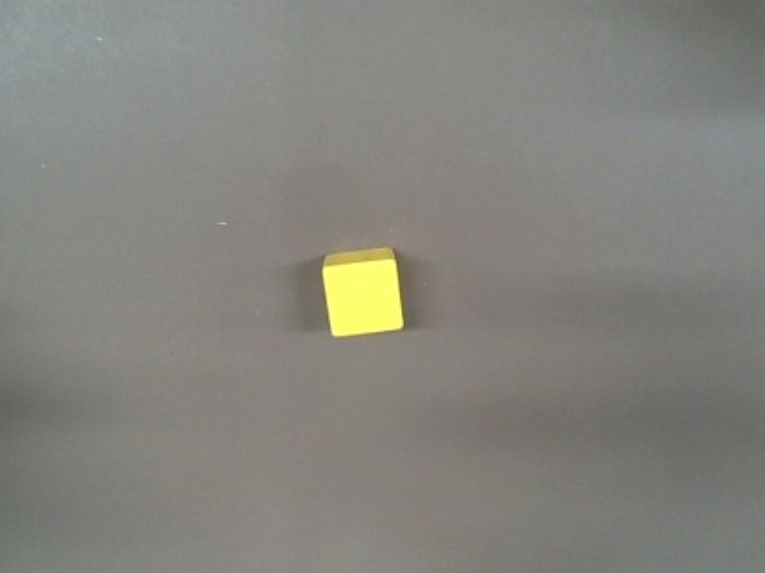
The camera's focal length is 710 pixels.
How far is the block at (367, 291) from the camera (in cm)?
46.7
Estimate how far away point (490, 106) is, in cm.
48.1
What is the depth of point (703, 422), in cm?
55.3
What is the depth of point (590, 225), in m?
0.506
